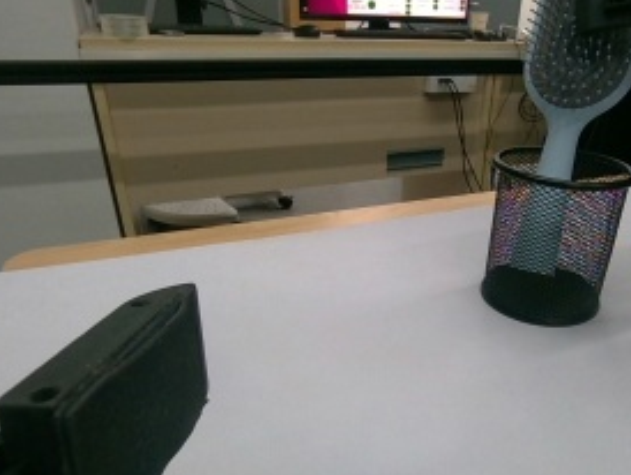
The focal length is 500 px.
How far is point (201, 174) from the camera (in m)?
1.394
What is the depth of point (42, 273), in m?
0.364
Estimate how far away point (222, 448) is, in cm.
22.3
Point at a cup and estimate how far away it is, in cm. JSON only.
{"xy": [546, 266], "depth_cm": 30.8}
